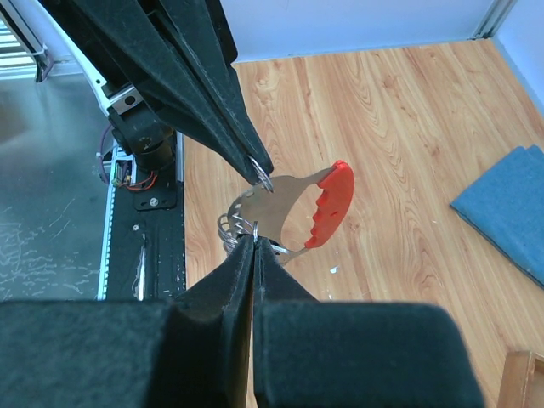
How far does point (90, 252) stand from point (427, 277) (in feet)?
1.730

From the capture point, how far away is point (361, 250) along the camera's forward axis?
0.522 meters

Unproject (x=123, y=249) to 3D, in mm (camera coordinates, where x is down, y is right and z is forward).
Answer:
(75, -230, 520)

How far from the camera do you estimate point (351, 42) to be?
783mm

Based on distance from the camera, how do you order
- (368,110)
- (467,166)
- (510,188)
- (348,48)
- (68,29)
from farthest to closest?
(348,48) → (368,110) → (467,166) → (510,188) → (68,29)

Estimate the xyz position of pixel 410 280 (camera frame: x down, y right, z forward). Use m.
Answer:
(0.119, 0.215, 0.501)

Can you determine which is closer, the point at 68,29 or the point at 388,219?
the point at 68,29

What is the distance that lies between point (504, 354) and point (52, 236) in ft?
2.296

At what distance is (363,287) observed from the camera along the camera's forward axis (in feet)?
1.627

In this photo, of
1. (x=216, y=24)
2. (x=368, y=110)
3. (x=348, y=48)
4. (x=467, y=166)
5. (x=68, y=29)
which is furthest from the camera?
(x=348, y=48)

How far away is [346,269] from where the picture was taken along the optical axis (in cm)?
50.9

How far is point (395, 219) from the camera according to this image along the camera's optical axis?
0.547 metres

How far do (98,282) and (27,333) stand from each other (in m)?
0.534

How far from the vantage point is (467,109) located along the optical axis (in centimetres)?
65.8

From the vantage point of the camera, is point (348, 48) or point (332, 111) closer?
point (332, 111)

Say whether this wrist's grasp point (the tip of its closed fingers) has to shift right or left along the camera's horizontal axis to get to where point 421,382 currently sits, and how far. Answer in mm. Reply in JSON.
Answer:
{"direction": "right", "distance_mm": 20}

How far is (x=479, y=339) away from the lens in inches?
18.16

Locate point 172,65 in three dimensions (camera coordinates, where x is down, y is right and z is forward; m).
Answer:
(-0.056, -0.040, 0.136)

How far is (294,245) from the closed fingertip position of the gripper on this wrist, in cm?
38.4

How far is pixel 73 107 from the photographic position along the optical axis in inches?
26.16

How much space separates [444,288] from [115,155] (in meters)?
0.600

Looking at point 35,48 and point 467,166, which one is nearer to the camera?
point 467,166

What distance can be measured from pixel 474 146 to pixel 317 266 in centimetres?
38.7

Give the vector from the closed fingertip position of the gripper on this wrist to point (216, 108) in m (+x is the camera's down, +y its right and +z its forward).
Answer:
(-0.061, -0.017, -0.004)

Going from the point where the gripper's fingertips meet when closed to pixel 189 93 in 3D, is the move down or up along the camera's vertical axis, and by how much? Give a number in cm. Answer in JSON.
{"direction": "up", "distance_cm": 6.5}

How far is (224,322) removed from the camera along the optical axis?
0.054m

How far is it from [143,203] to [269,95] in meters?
0.330
